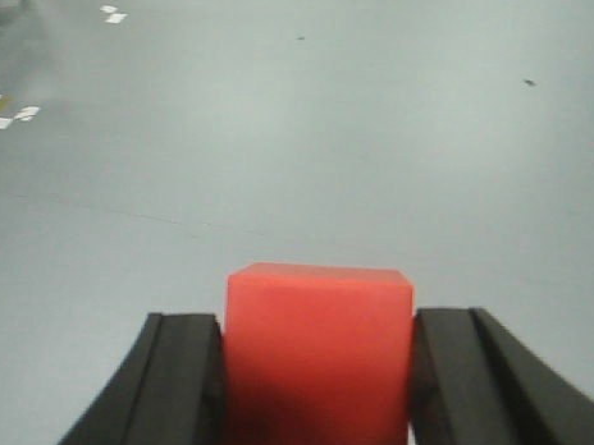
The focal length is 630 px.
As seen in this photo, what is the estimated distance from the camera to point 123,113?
182.7 cm

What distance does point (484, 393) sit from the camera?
9.6 cm

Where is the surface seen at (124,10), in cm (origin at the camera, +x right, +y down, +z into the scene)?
(-62.0, -76.5, 227.2)

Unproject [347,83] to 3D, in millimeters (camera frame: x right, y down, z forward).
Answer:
(146, -402, 1811)

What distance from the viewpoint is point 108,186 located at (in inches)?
63.48

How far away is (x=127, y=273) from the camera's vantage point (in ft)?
4.598

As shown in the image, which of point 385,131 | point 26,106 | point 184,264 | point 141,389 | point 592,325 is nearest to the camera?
point 141,389

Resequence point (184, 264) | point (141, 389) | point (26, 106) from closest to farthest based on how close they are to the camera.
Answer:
point (141, 389) < point (184, 264) < point (26, 106)

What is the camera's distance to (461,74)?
178.3cm

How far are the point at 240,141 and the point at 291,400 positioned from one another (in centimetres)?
159.4

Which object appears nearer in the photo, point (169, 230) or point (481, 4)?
point (169, 230)

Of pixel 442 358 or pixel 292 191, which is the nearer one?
pixel 442 358

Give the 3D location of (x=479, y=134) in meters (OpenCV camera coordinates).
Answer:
(0.463, -0.223, 1.594)

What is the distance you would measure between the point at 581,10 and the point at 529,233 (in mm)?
1004

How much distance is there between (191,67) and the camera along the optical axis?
196.4cm

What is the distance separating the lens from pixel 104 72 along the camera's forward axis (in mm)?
1994

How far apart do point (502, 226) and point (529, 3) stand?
3.347 ft

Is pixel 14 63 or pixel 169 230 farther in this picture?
pixel 14 63

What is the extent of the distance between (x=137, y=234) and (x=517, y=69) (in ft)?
3.728

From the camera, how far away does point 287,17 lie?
212.2 centimetres

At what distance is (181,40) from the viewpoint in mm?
2084

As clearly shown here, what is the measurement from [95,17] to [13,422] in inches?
61.02

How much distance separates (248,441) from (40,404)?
3.993 feet
